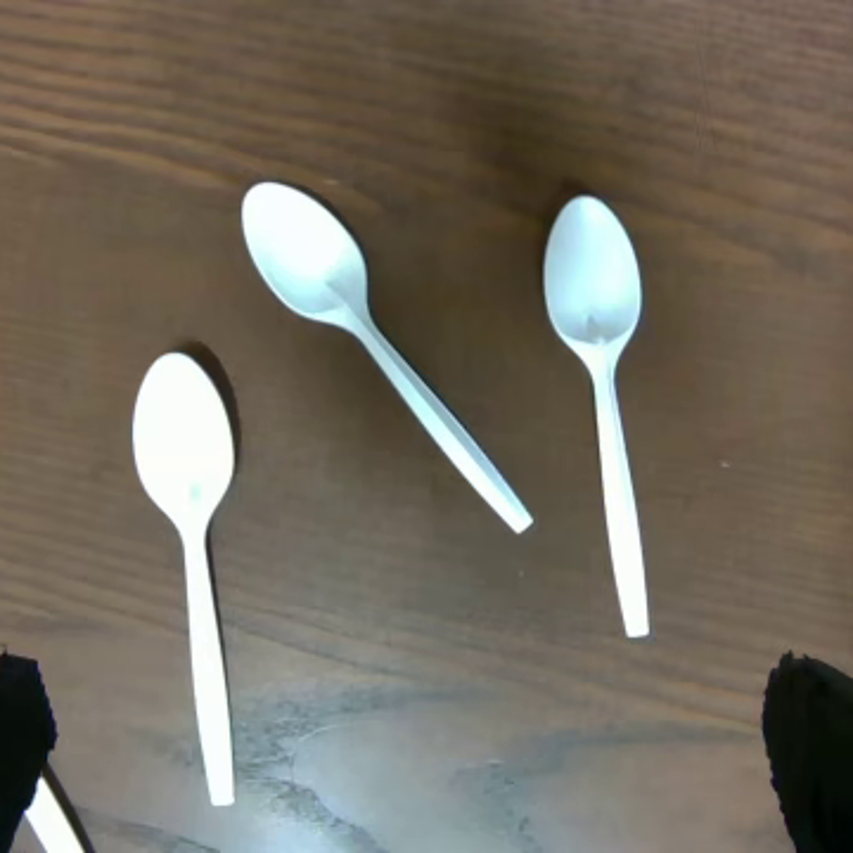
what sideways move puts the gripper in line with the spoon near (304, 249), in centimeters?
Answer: left 3.6 centimeters
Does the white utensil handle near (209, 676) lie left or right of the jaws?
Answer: left
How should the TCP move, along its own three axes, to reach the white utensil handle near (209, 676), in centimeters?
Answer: left 7.0 centimeters, down 14.0 centimeters and forward 14.9 centimeters
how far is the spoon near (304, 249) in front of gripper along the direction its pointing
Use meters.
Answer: 0.232 meters
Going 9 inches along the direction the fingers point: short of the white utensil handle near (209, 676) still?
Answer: no
